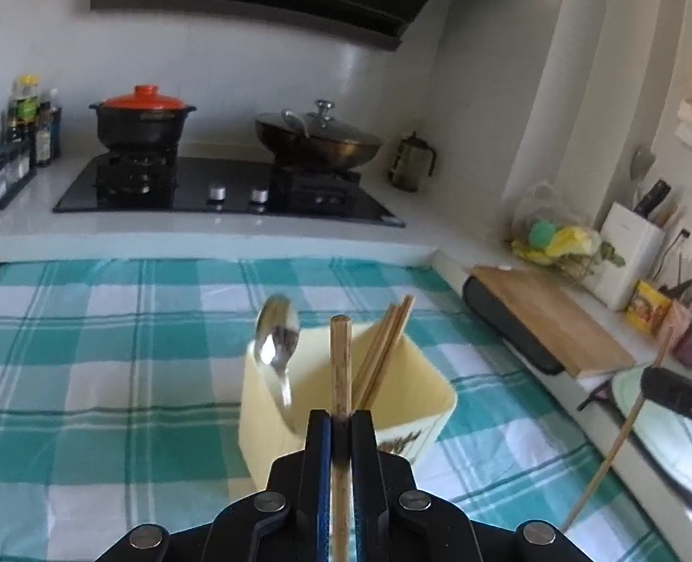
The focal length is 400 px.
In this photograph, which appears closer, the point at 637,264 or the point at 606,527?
the point at 606,527

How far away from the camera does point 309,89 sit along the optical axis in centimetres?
112.6

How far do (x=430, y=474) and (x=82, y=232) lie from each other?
0.626 m

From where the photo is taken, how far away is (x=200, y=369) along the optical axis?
44.8cm

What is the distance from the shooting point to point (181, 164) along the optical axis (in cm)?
95.4

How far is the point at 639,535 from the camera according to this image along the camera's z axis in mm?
338

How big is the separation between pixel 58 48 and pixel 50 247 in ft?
2.299

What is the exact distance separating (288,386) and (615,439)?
459 millimetres

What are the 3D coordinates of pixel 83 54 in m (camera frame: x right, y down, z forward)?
(-0.706, -0.648, 0.798)

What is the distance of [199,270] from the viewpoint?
2.083 feet

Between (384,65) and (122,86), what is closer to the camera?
(122,86)

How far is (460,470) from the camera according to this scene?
1.327ft

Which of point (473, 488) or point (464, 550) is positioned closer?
point (464, 550)

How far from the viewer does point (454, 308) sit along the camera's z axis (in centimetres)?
74.4

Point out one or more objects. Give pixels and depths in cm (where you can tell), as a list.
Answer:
- cream utensil holder [423, 390]: 36.0 cm
- metal spoon [276, 338]: 33.1 cm
- wooden chopstick [340, 358]

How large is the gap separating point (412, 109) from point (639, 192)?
2.541 ft

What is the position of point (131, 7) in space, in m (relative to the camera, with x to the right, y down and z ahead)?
(-0.536, -0.725, 0.744)

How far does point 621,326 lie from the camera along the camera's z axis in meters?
0.786
